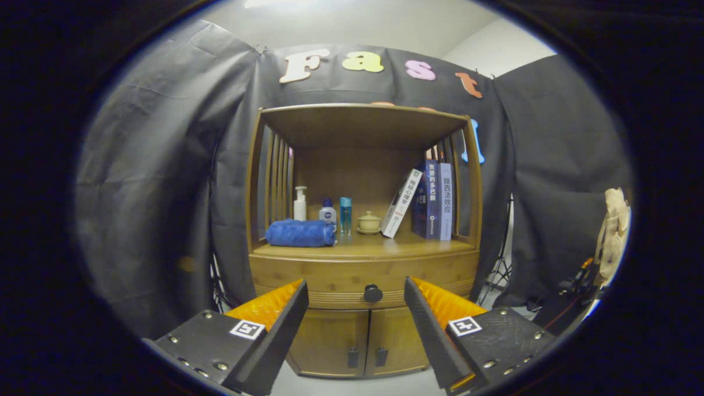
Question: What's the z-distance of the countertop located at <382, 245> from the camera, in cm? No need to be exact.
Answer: 47 cm

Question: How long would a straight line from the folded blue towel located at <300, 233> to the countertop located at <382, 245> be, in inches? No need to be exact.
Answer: 8 in

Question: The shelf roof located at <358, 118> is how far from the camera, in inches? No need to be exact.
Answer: 18 in

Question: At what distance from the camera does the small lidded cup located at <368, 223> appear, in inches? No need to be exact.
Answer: 25 in

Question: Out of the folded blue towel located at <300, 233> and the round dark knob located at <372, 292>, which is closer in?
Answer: the round dark knob

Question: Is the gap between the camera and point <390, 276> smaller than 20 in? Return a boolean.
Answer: true

